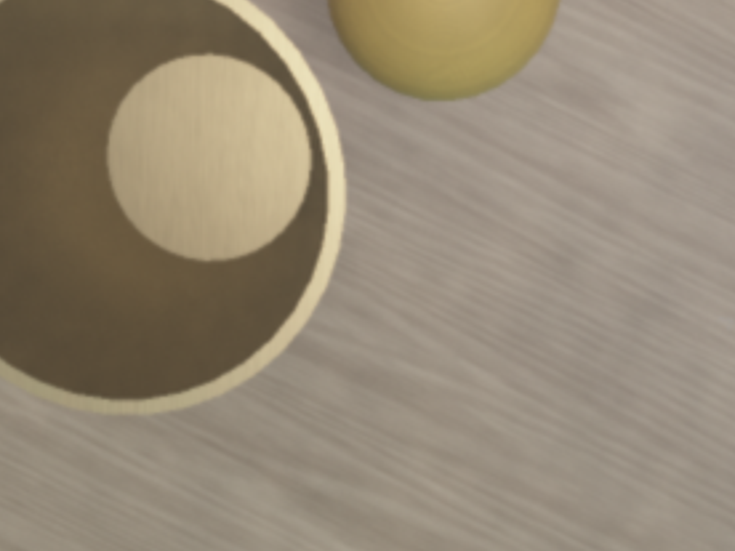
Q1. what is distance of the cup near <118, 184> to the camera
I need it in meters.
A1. 0.309 m or so.

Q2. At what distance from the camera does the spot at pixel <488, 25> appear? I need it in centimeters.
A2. About 25.0 cm.

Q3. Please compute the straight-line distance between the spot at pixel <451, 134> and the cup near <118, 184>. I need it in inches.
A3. Somewhere around 3.7 in.

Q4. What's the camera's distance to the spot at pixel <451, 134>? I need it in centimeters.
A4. About 30.6 cm from the camera.

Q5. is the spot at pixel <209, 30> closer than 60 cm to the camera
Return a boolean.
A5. True

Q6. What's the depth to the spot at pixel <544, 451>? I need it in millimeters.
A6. It's 320 mm away.

